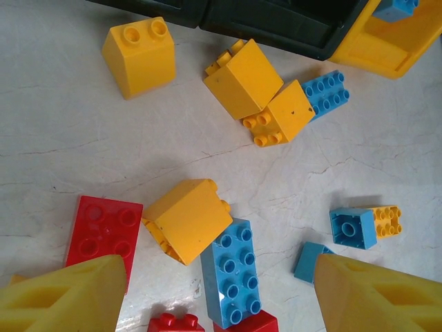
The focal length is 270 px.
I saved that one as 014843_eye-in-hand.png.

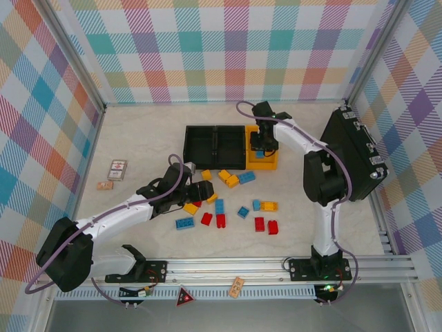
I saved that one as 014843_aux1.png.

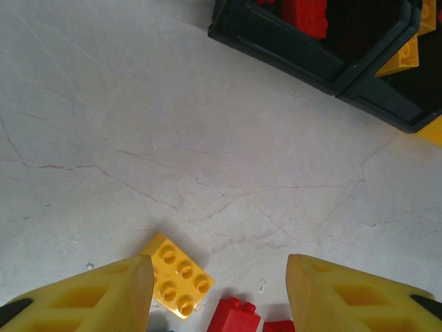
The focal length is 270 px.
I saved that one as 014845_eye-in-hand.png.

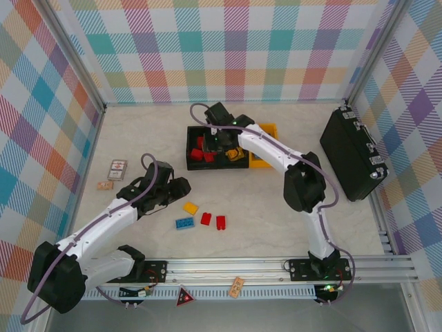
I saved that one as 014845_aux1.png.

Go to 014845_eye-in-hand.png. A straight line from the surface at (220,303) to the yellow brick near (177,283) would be 54 mm long.
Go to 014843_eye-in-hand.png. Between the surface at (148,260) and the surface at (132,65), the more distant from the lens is the surface at (148,260).
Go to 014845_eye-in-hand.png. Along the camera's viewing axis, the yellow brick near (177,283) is 169 mm out.
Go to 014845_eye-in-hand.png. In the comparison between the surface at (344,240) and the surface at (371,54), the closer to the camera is the surface at (371,54).
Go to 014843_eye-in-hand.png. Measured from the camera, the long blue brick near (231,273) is 169 mm away.
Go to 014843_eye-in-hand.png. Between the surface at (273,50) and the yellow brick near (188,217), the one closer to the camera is the yellow brick near (188,217).
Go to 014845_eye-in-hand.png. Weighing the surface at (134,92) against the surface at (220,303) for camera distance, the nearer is the surface at (134,92).
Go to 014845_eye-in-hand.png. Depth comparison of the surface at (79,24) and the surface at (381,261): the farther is the surface at (381,261).
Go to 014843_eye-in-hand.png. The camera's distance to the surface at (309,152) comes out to 249 mm.
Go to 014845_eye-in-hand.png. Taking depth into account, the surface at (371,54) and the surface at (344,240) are 177 mm apart.
